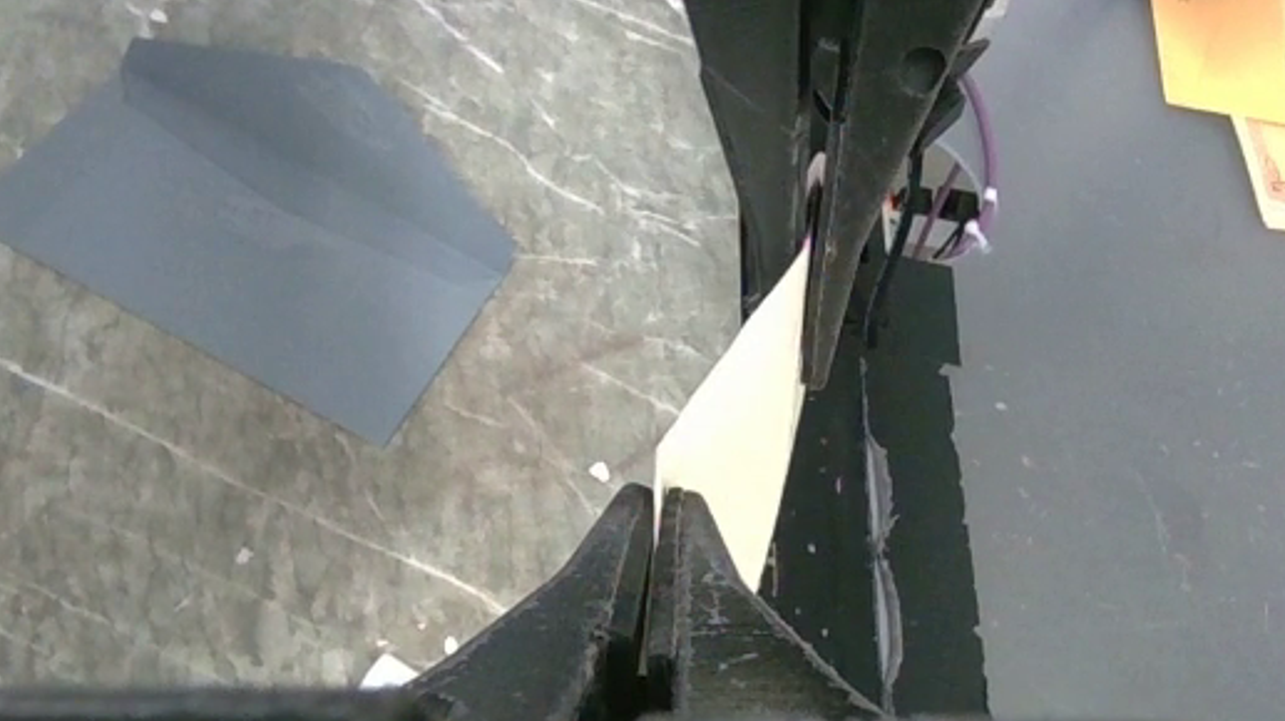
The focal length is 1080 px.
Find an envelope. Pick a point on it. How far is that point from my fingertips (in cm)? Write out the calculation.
Where the fingertips would meet: at (664, 508), depth ≈ 14.9 cm
Envelope: at (244, 239), depth ≈ 51.6 cm
Forward = object depth − fingertip depth = 51.6 − 14.9 = 36.7 cm
Right of the fingertips ≈ -21.7 cm
Down from the fingertips ≈ -8.6 cm
Total distance = √(forward² + right² + down²) = √(36.7² + (-21.7)² + (-8.6)²) = 43.5 cm
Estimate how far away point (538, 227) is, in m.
0.57
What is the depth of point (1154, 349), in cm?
64.7
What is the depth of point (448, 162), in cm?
56.8
